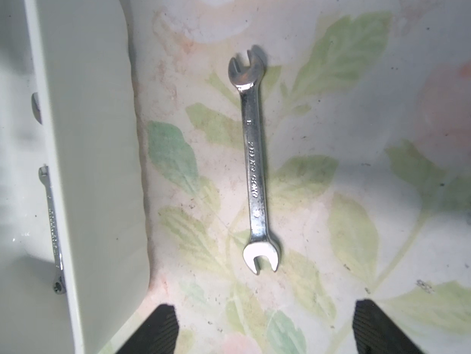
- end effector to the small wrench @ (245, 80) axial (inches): 3.4
